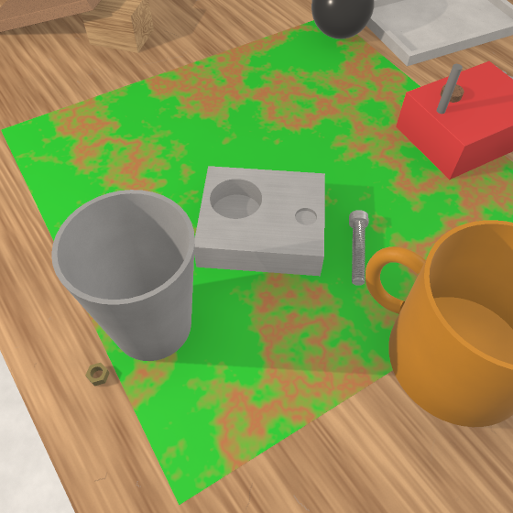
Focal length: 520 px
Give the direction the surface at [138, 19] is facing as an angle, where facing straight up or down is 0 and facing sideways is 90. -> 90 degrees
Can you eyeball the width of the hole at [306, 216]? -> 1.7 cm
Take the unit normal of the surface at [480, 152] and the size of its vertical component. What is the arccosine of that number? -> 90 degrees
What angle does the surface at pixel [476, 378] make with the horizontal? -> 90 degrees
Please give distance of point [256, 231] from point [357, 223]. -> 8.5 cm
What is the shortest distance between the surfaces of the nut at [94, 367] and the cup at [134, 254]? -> 1.5 cm
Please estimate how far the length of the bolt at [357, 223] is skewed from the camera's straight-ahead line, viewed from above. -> 6 degrees
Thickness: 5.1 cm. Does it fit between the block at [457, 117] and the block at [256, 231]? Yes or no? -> yes
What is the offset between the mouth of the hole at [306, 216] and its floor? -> 0.3 cm
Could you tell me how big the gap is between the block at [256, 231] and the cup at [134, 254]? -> 2.7 cm
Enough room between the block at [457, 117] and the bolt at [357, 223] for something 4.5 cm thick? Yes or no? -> yes
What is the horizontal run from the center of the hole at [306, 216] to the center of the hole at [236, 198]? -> 5.7 cm
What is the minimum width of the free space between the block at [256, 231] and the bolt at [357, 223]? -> 2.2 cm
